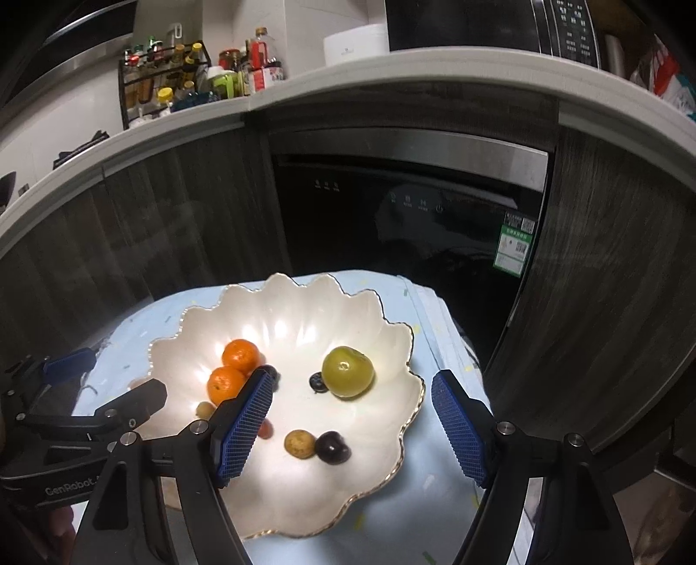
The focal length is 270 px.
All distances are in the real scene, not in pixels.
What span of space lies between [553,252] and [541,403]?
0.283 metres

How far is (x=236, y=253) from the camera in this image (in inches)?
26.20

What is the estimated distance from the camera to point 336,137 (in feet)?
1.348

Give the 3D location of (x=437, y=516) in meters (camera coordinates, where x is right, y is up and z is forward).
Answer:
(0.070, -0.172, 0.155)

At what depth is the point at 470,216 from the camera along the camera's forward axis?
1.082ft

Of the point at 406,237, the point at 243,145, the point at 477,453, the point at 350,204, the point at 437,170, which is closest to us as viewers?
the point at 477,453

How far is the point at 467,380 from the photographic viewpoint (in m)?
0.252

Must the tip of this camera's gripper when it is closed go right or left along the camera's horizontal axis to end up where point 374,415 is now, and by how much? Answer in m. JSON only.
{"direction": "right", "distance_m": 0.020}

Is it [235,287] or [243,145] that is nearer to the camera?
[235,287]

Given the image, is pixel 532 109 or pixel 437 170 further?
pixel 437 170

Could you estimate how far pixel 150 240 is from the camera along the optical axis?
47.4 centimetres

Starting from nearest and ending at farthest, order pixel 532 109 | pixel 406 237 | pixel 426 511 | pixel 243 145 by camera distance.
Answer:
pixel 426 511
pixel 532 109
pixel 406 237
pixel 243 145

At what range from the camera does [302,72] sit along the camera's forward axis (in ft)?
1.852

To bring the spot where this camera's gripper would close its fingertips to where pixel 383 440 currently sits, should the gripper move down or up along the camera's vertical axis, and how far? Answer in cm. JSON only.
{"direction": "down", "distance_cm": 7.1}

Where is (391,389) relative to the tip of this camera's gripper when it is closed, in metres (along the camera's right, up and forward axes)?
(0.035, -0.041, 0.097)

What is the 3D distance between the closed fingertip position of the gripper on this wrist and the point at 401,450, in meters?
0.072

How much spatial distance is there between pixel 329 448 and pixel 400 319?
0.612 feet

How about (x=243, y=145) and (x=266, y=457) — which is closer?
(x=266, y=457)

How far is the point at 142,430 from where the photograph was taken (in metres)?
0.172

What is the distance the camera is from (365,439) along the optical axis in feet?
0.682

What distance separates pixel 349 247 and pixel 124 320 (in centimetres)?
48.7

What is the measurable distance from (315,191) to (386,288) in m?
0.294

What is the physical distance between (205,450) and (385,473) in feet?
0.387

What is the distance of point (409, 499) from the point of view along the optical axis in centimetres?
17.1

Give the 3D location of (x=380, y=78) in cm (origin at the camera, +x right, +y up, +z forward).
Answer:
(4.1, 29.7, 26.4)

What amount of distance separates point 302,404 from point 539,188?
358 mm

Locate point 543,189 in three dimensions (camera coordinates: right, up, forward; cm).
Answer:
(22.5, 13.1, 23.4)
